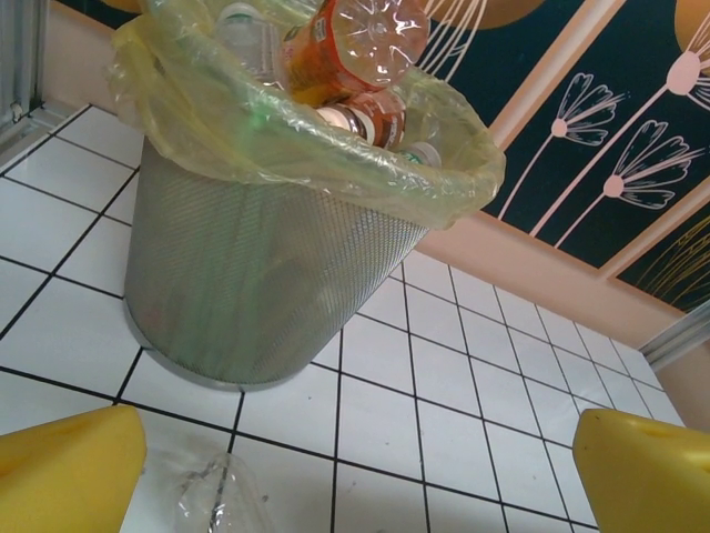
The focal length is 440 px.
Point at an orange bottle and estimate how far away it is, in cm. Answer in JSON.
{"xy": [358, 44], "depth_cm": 25.6}
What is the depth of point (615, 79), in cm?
57.8
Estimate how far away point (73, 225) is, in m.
0.450
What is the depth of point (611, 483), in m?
0.081
